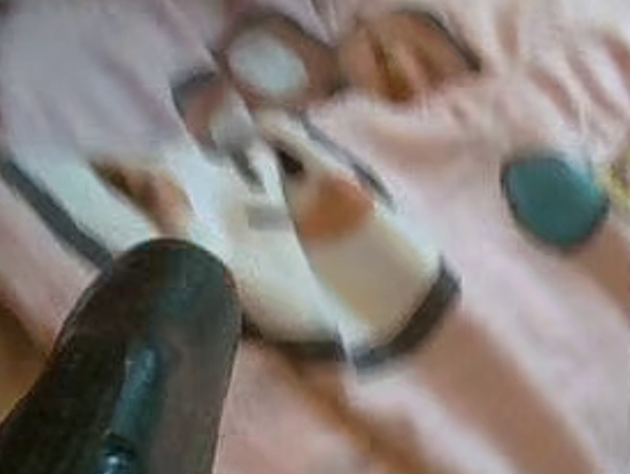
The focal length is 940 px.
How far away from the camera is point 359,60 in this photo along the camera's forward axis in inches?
18.23

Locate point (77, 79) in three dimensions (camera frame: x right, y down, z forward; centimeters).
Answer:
(-9.3, -6.2, 37.0)

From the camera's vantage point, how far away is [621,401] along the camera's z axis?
30.9 cm

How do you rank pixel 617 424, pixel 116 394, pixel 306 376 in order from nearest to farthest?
pixel 116 394 → pixel 306 376 → pixel 617 424

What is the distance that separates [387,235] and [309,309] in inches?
1.79

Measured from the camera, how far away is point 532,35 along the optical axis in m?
0.486

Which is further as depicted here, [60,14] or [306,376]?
[60,14]

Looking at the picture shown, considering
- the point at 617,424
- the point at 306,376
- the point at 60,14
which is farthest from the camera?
the point at 60,14

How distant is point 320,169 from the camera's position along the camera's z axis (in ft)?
1.032

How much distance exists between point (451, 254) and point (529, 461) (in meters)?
0.088

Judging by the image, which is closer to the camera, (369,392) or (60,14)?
(369,392)

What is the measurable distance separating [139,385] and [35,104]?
11.56 inches

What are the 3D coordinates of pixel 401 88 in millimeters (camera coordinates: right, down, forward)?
(42, -71, 445)

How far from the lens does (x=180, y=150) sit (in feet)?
0.971

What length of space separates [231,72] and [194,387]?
38.2 centimetres

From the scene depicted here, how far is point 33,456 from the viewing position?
0.064m

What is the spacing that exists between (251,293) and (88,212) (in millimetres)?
50

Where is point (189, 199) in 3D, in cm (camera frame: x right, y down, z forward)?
(-3.7, -1.1, 27.8)

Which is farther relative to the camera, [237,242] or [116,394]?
[237,242]

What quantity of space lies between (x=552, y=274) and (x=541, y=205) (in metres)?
0.033

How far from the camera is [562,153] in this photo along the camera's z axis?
0.383 m

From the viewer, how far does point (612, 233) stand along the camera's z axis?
1.155ft

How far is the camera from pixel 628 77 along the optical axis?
436 mm
